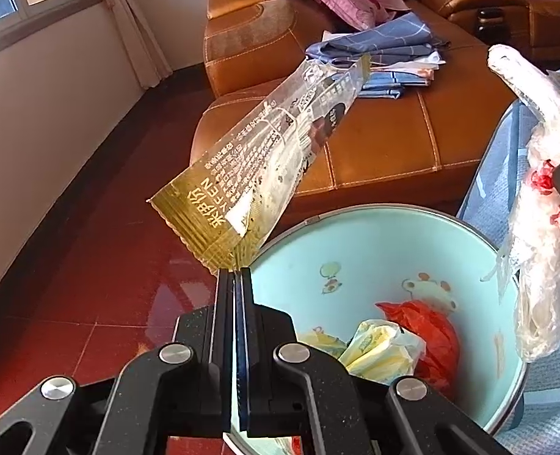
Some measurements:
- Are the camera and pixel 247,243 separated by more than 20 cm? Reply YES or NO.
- NO
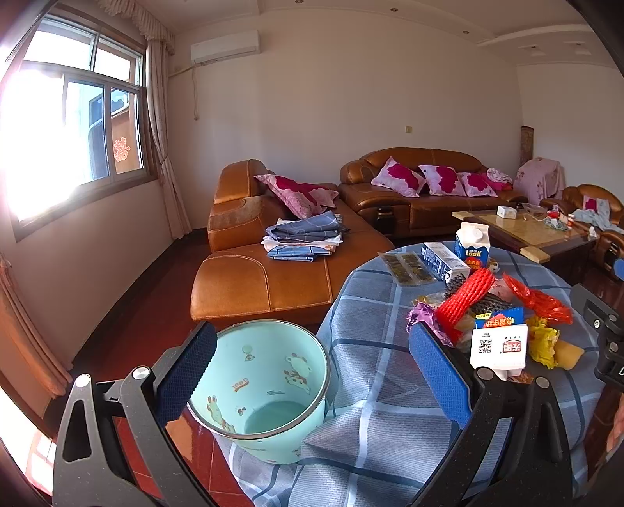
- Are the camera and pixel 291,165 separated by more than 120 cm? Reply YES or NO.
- YES
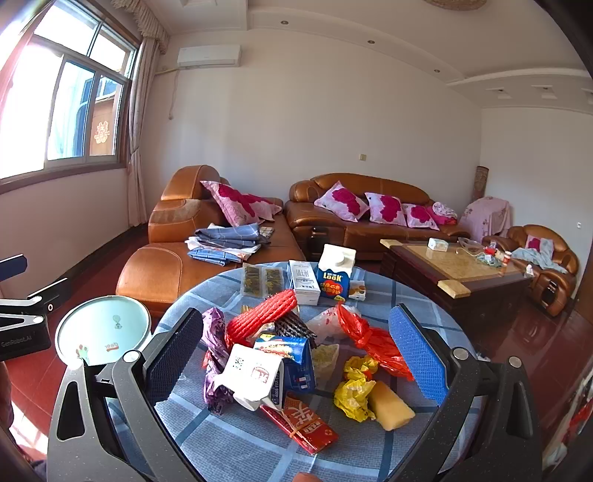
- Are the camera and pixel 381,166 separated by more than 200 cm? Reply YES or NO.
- YES
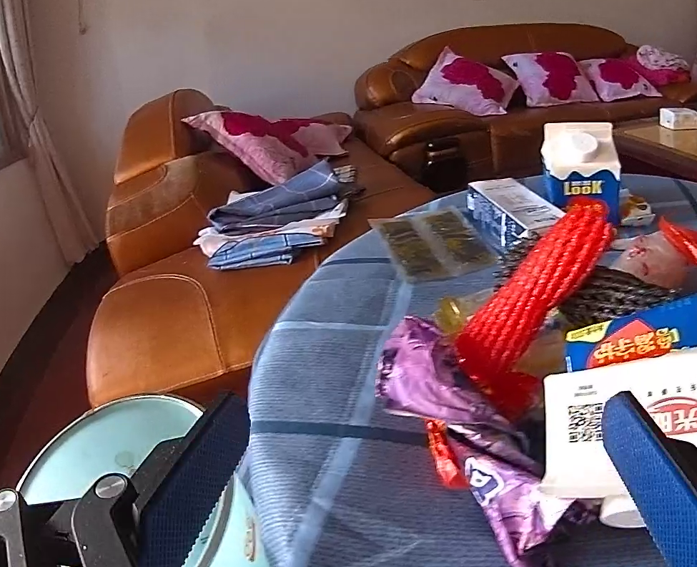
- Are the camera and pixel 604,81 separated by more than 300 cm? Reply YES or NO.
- NO
